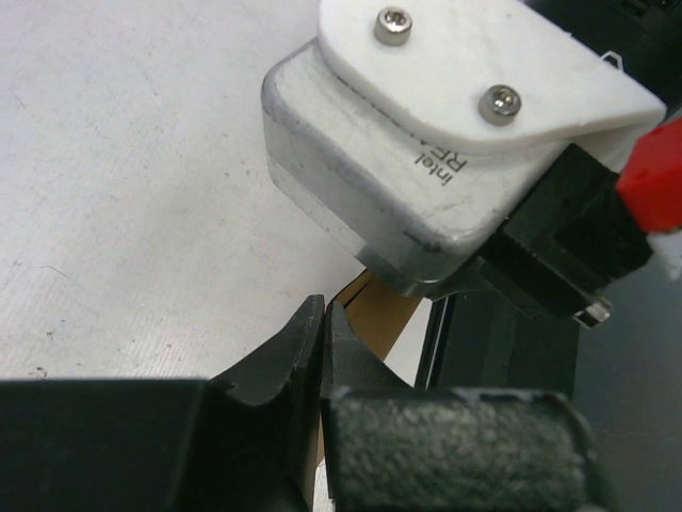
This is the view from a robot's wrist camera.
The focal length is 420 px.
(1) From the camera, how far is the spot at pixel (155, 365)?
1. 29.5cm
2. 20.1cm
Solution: 1.
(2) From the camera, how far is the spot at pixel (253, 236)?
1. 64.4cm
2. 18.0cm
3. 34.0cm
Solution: 3.
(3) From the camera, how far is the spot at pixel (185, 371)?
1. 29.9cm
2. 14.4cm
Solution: 1.
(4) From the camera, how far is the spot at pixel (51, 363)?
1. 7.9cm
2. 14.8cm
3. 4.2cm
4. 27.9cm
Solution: 4.
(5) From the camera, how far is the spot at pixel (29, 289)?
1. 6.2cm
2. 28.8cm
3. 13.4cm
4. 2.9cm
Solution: 2.
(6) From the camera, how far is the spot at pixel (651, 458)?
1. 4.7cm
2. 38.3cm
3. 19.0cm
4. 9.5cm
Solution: 2.
